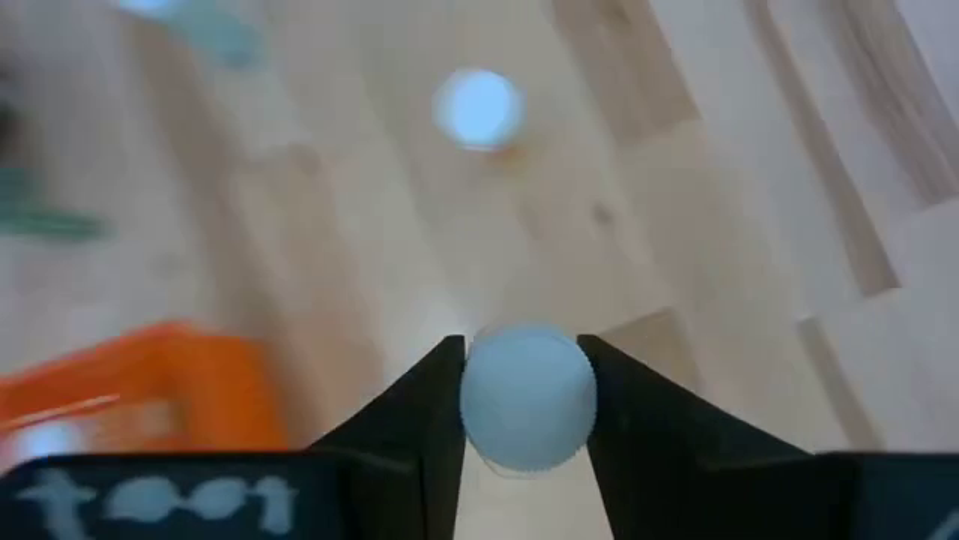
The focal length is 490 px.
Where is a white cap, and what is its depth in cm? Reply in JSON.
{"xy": [477, 99], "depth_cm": 17.2}
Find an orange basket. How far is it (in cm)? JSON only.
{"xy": [165, 390], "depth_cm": 19.5}
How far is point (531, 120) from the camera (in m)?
0.23
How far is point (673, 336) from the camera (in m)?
0.21
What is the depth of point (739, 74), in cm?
21.3
